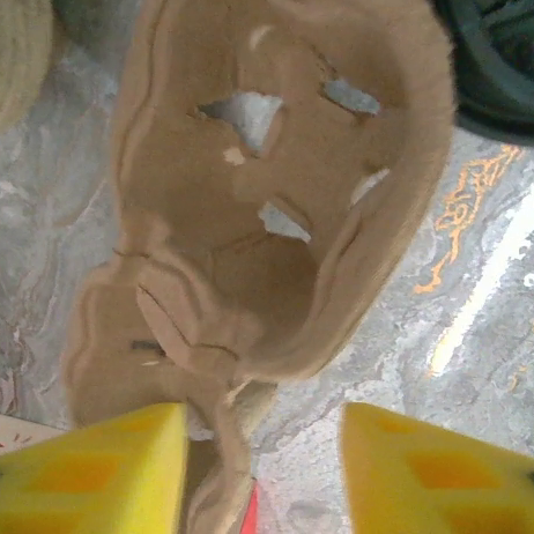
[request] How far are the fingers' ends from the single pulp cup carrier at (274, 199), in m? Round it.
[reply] I'd put it at 0.09 metres.
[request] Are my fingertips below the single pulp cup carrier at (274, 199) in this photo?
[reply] Yes.
